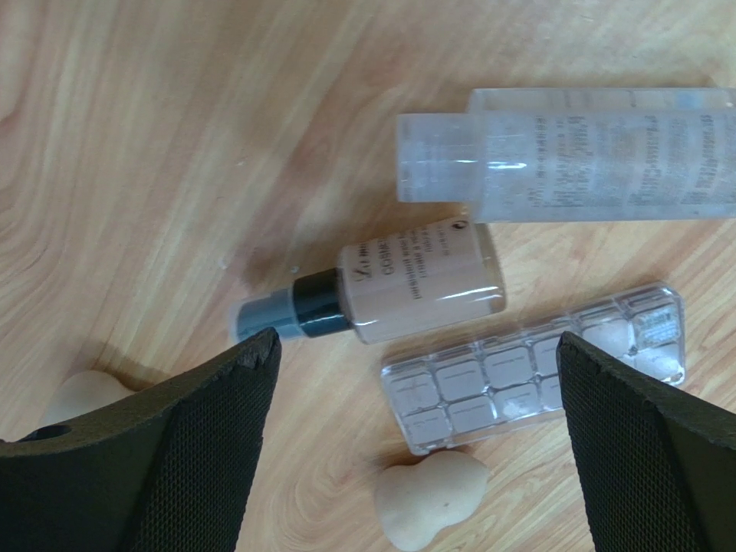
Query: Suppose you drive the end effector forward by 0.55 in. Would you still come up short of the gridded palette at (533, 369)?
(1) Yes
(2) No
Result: 1
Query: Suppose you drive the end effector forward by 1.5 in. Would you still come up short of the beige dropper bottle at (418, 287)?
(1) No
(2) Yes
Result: 1
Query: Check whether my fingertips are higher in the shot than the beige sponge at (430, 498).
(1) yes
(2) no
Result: 1
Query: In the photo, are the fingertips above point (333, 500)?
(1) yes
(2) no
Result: 1
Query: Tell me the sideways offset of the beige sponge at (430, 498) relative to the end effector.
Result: Right by 0.2 in.
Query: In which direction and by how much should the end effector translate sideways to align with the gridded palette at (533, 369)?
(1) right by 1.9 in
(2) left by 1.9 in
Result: 1
